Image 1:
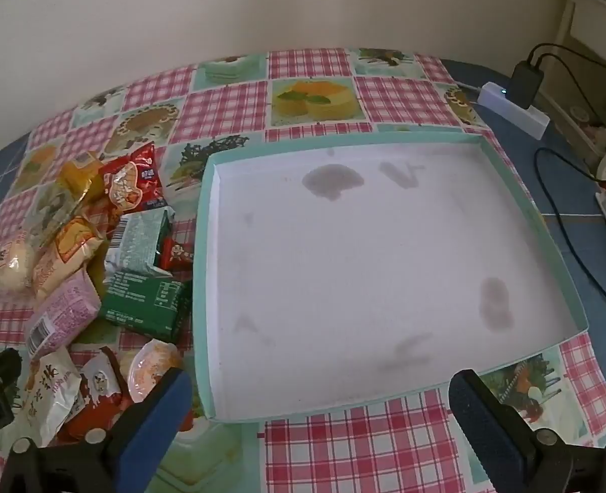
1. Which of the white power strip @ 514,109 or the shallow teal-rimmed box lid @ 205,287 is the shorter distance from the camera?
The shallow teal-rimmed box lid.
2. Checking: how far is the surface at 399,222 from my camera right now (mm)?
Approximately 255 millimeters.
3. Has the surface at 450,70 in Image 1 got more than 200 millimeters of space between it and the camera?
Yes.
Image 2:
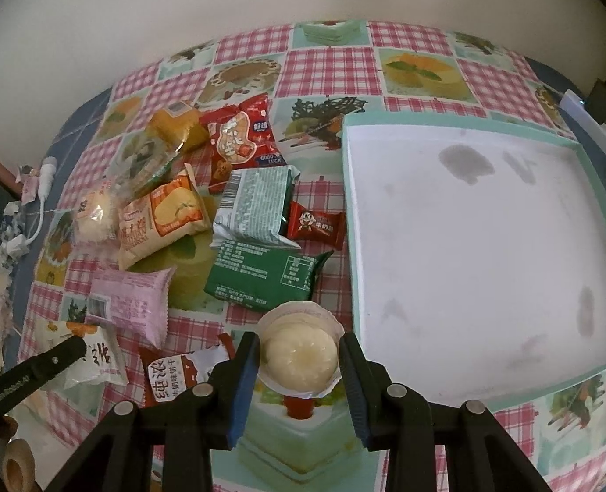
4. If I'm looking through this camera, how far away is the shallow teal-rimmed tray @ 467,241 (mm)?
Approximately 176 millimeters.
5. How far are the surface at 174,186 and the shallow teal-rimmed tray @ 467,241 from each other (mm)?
Approximately 236 millimeters.
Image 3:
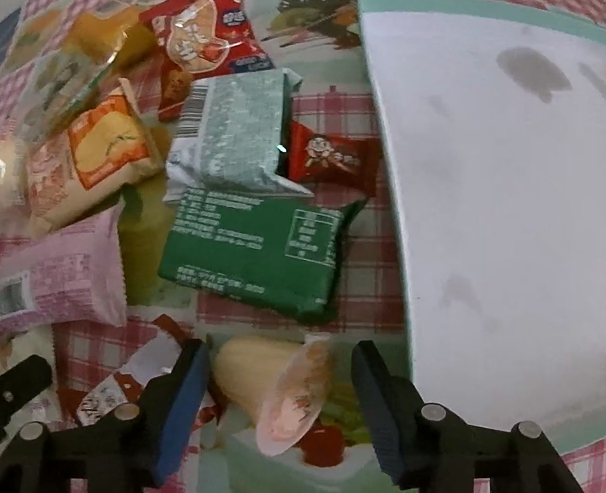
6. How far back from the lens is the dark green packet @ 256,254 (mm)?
Approximately 126 millimeters.
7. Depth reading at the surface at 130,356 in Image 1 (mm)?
Approximately 179 millimeters.
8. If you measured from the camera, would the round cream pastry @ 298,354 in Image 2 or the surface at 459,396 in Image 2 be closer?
The round cream pastry @ 298,354 in Image 2.
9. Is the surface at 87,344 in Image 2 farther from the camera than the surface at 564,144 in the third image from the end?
No.
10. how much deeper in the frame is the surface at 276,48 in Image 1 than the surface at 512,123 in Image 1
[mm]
Approximately 104 millimeters.
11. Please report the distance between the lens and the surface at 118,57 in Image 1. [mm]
Approximately 423 millimeters.
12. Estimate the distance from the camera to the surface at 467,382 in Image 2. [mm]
Approximately 138 millimeters.
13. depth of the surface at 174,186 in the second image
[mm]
Approximately 204 millimeters.
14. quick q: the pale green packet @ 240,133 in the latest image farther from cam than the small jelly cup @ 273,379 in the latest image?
Yes.
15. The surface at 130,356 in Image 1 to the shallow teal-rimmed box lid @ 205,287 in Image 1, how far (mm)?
Approximately 73 millimeters.
